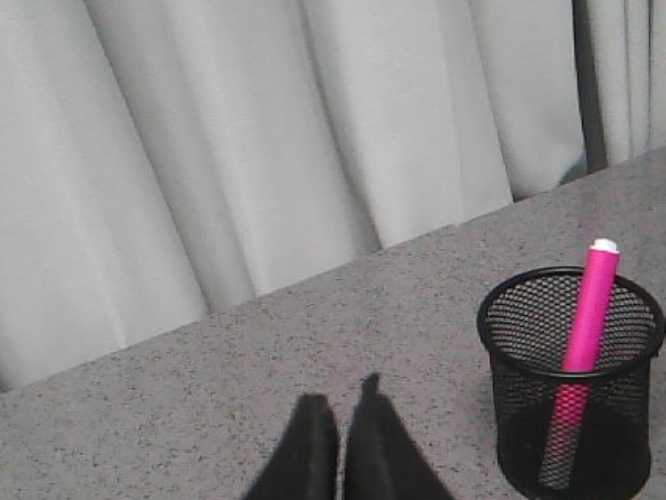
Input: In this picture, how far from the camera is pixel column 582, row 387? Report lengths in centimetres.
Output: roughly 35 centimeters
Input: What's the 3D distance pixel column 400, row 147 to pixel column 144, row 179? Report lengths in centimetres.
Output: roughly 20 centimeters
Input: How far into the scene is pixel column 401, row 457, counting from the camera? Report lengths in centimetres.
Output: roughly 9 centimeters
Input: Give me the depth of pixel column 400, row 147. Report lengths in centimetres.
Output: roughly 61 centimeters
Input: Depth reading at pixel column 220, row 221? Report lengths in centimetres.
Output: roughly 60 centimeters
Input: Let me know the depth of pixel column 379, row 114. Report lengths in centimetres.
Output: roughly 59 centimeters
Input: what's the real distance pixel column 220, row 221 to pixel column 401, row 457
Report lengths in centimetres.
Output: roughly 51 centimeters
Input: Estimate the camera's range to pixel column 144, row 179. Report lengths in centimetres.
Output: roughly 54 centimeters
